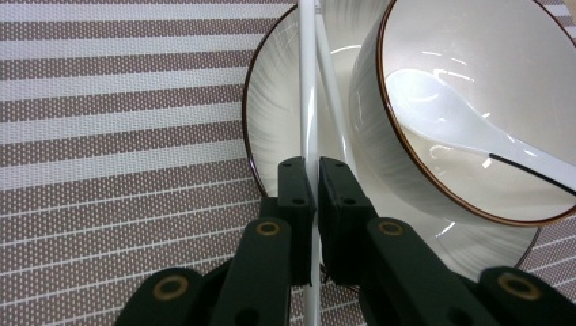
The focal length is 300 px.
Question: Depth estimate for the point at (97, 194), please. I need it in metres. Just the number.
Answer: 0.146

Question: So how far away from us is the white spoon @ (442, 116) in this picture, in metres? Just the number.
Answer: 0.158

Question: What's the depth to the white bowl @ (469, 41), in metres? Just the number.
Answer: 0.154

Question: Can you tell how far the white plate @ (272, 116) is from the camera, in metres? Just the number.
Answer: 0.162

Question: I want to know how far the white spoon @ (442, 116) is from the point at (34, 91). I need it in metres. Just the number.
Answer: 0.214

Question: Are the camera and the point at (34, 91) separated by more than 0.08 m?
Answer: Yep

